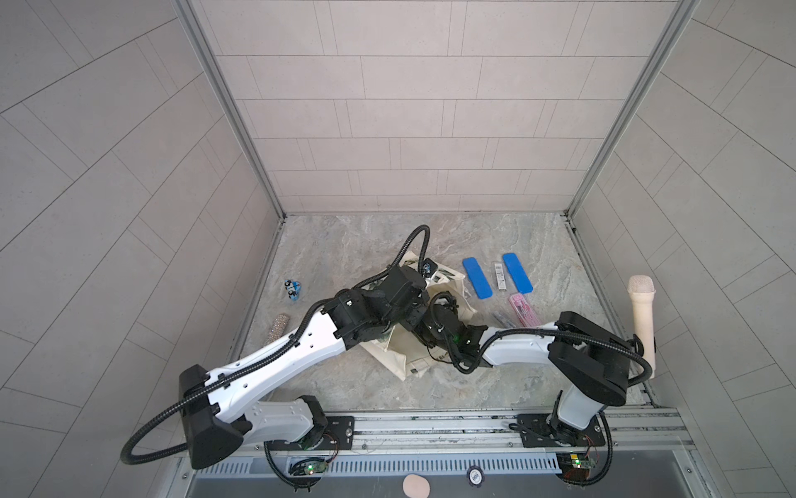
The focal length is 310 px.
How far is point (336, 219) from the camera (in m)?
1.193
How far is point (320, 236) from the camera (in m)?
1.130
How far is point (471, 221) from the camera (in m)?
1.193
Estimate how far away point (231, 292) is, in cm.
92.7
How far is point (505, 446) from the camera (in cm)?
72.5
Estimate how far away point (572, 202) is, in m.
1.196
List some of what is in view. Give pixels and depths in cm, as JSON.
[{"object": "round black white button", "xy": [474, 471], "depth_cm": 68.5}, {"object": "small blue white toy", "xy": [294, 288], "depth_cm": 97.0}, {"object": "aluminium rail frame", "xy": [354, 455], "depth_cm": 70.4}]
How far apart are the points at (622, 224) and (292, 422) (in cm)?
104.0
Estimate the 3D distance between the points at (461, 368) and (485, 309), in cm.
33.5
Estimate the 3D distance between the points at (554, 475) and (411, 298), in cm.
55.9
